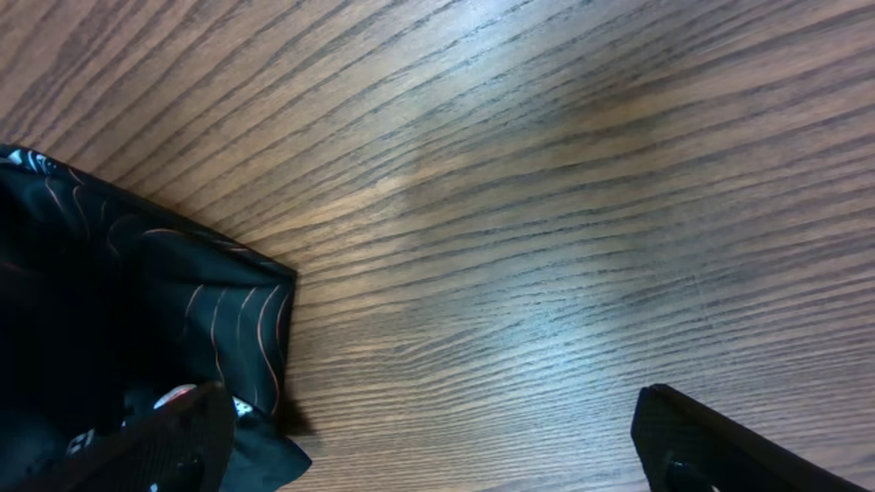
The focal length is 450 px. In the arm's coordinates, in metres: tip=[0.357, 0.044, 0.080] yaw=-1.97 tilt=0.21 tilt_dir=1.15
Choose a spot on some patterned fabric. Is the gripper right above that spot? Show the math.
Patterned fabric: pixel (178, 291)
Where the gripper would land: (482, 242)
Gap right in the image: about -0.129 m
Gap up in the image: about -0.027 m
Image right, in the arm's axes = (cos(yaw), sin(yaw)) = (cos(-1.97), sin(-1.97)) = (-0.389, -0.921)
Image up, in the arm's axes = (-sin(yaw), cos(yaw)) = (0.921, -0.389)
Move = gap right * image right + gap up * image up = -0.129 * (-0.389, -0.921) + (-0.027) * (0.921, -0.389) = (0.025, 0.129) m
New position = tip + move = (0.357, 0.044) + (0.025, 0.129) = (0.382, 0.173) m
Length of the move = sqrt(0.025^2 + 0.129^2) = 0.131 m
Lined up (within 0.02 m)? 0.131 >= 0.02, so no
